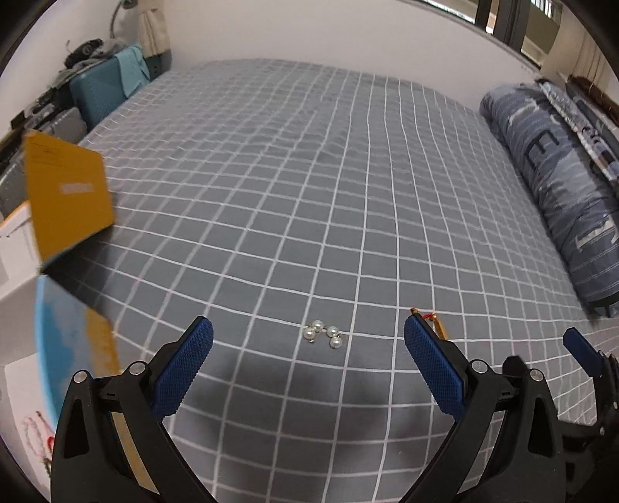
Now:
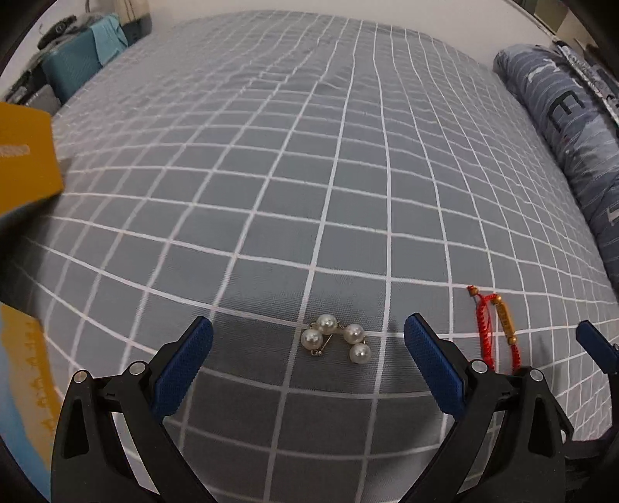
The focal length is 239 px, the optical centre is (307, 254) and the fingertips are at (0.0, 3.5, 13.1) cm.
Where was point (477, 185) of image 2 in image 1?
[435, 235]
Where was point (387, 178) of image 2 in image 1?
[362, 238]
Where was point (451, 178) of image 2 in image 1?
[414, 232]
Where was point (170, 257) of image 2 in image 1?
[222, 285]
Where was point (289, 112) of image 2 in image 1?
[297, 180]
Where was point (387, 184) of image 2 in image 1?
[362, 241]
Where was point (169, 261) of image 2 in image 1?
[221, 288]
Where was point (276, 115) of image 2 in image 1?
[287, 184]
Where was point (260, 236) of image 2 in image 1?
[278, 275]
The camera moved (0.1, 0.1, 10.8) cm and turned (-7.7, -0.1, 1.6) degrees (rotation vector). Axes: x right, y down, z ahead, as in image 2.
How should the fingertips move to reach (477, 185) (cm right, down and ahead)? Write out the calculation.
Same point in image 1: (435, 235)
Lens distortion: too large to triangulate
Depth by eye ≈ 21.5 cm
Right of the camera ≈ 19.5 cm
Down from the camera ≈ -7.9 cm
From the fingertips = (right, down, depth) − fingertips = (19.5, -7.9, 21.5) − (0.0, 3.5, 13.1) = (19.5, -11.4, 8.4) cm
Would closing now pinch that exact spot? no
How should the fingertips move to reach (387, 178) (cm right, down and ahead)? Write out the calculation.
Same point in image 1: (362, 238)
Lens distortion: too large to triangulate
Depth by eye ≈ 19.5 cm
Right of the camera ≈ 7.0 cm
Down from the camera ≈ -6.6 cm
From the fingertips = (right, down, depth) − fingertips = (7.0, -6.6, 19.5) − (0.0, 3.5, 13.1) = (7.0, -10.1, 6.4) cm
Would closing now pinch that exact spot? no
